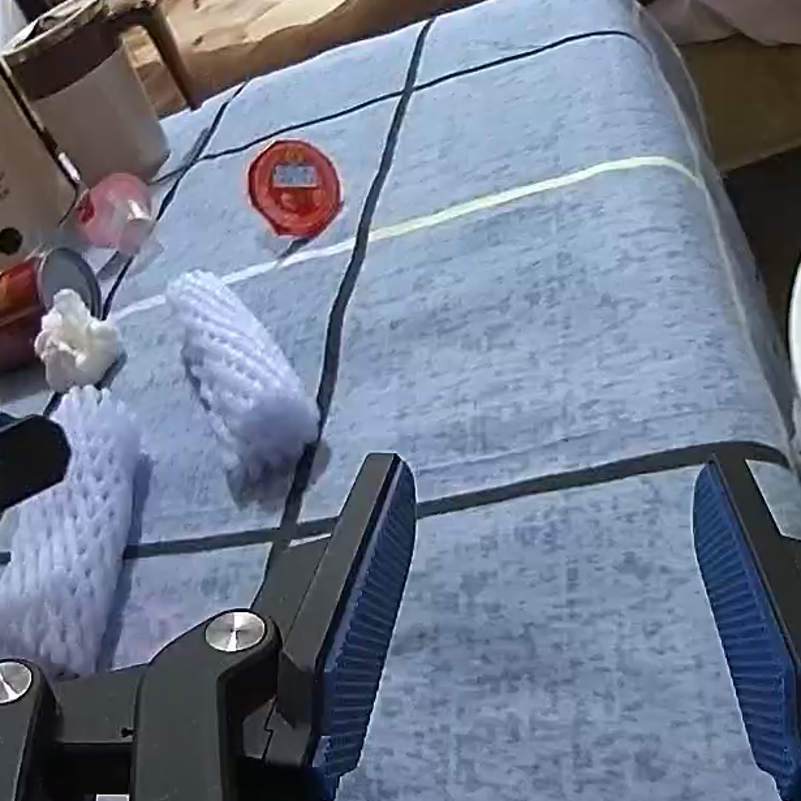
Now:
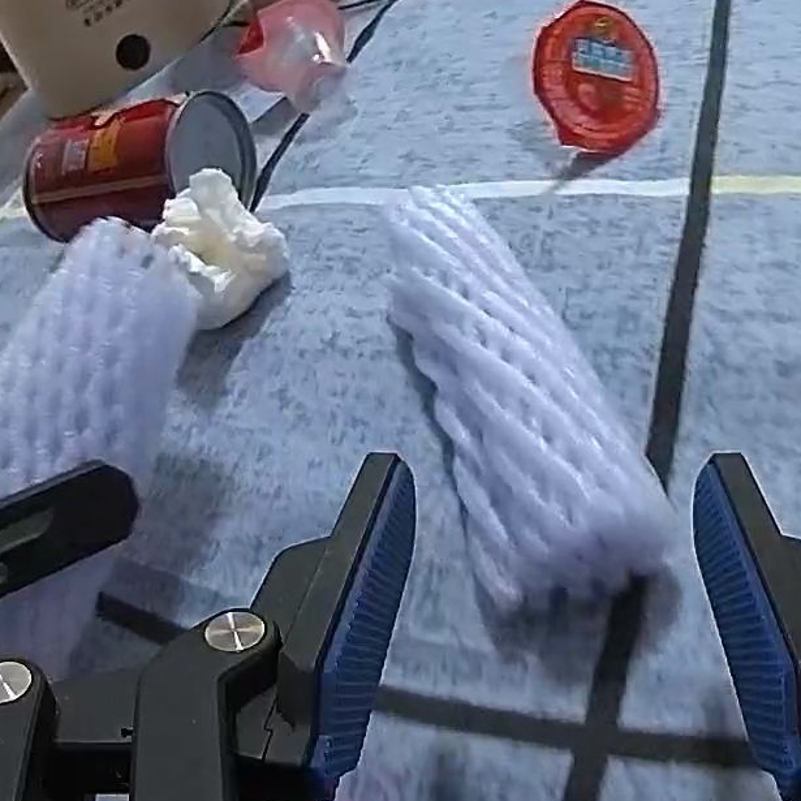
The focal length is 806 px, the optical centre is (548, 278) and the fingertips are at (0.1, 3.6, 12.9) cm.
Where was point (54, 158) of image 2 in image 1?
out of view
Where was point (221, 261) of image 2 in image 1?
[80, 346]
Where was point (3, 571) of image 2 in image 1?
out of view
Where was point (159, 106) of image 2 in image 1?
[30, 262]
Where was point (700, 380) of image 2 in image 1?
[347, 344]
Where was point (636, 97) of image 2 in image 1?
[321, 196]
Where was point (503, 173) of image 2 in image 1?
[248, 264]
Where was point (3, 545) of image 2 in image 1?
out of view
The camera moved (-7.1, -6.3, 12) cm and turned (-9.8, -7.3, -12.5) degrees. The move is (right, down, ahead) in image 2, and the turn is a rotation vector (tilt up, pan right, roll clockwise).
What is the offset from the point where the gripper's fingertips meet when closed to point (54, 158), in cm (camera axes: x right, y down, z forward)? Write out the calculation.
Match in image 1: out of view, so can't triangulate
Depth: about 25.5 cm
Right of the camera: about -18.3 cm
Down from the camera: about -4.5 cm
Offset = (right, down, depth) - fingertips = (-18.3, -4.5, 25.5) - (0.1, 3.6, 12.9) = (-18.4, -8.1, 12.6) cm
Between the fingers? no
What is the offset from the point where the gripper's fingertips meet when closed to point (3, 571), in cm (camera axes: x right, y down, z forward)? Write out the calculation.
Match in image 1: out of view, so can't triangulate
Depth: about 12.0 cm
Right of the camera: about -10.4 cm
Down from the camera: about 5.6 cm
Offset = (right, down, depth) - fingertips = (-10.4, 5.6, 12.0) - (0.1, 3.6, 12.9) = (-10.5, 2.0, -0.9) cm
Between the fingers? no
